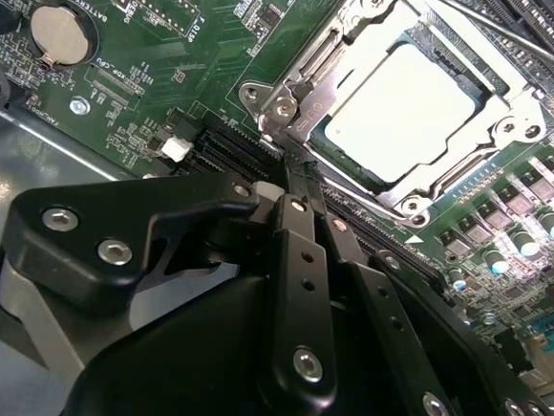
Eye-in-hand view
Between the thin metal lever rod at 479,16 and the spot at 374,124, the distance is 47 mm.
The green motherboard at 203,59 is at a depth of 137 mm.
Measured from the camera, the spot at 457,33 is 126 mm away.
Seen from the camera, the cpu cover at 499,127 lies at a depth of 140 mm.
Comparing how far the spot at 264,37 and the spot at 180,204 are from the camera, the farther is the spot at 264,37.
